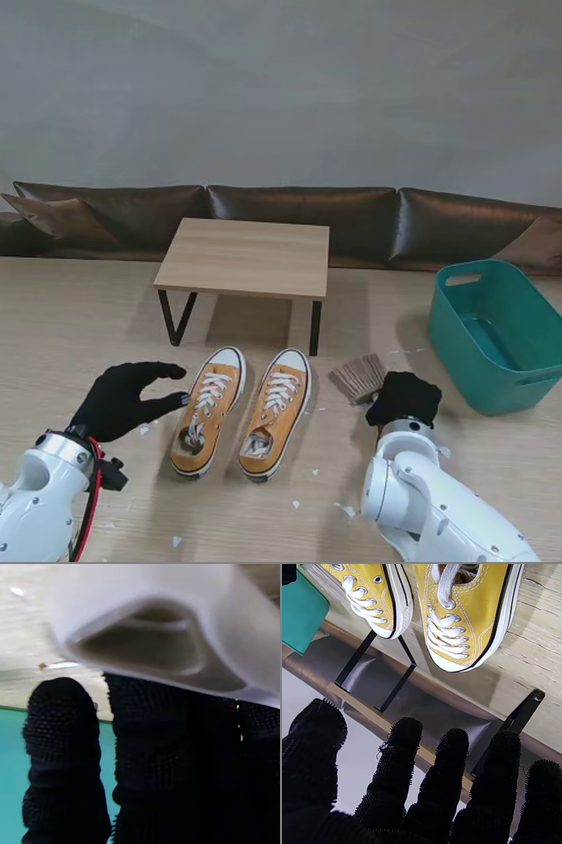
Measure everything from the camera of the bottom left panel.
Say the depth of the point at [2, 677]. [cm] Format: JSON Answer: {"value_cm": 12.1}
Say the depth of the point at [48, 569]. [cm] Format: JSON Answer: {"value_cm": 5.8}
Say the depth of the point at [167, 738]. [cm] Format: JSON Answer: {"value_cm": 8.3}
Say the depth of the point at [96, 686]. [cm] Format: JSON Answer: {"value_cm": 14.3}
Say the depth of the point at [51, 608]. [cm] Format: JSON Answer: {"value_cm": 7.2}
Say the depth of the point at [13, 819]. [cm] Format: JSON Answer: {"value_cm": 16.8}
